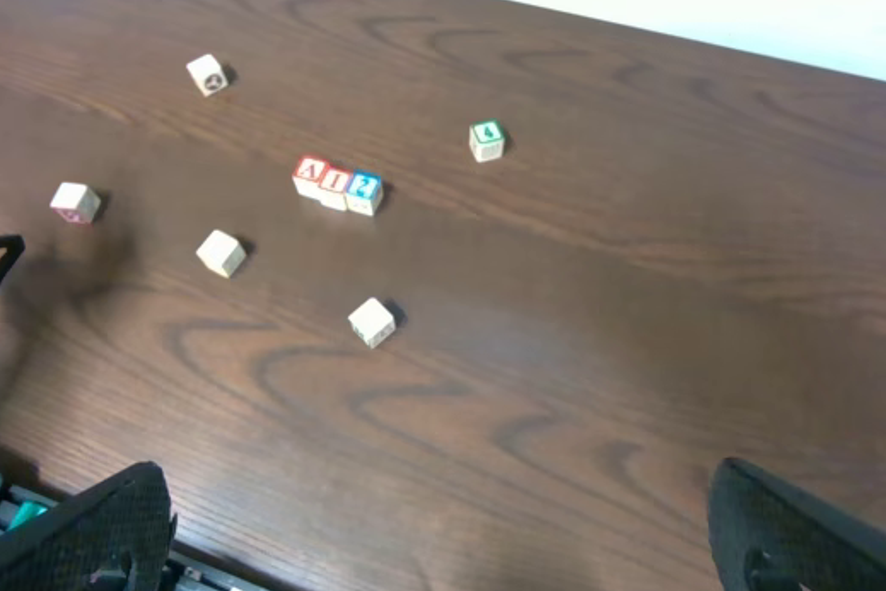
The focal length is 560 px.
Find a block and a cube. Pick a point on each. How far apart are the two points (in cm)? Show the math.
Block: at (221, 251), depth ≈ 54.7 cm
Cube: at (77, 202), depth ≈ 57.3 cm
Gap in the image plane ≈ 17.0 cm
Depth gap = 57.3 - 54.7 = 2.6 cm
Total distance = sqrt(gap in the image plane^2 + depth gap^2) = sqrt(17.0^2 + 2.6^2) = 17.2 cm
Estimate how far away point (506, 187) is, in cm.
60.8
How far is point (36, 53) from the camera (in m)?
0.711
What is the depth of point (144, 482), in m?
0.091
